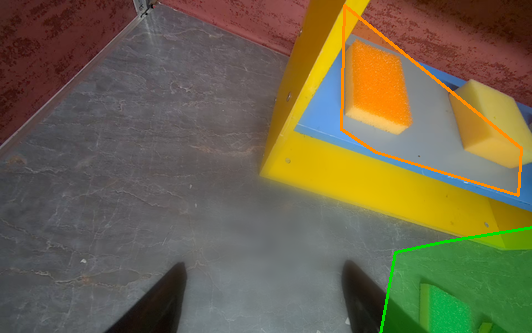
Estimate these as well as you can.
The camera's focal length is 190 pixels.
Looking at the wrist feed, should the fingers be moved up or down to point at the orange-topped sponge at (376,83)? up
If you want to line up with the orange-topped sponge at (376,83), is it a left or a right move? right
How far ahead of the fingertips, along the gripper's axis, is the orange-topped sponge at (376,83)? 17.4 centimeters
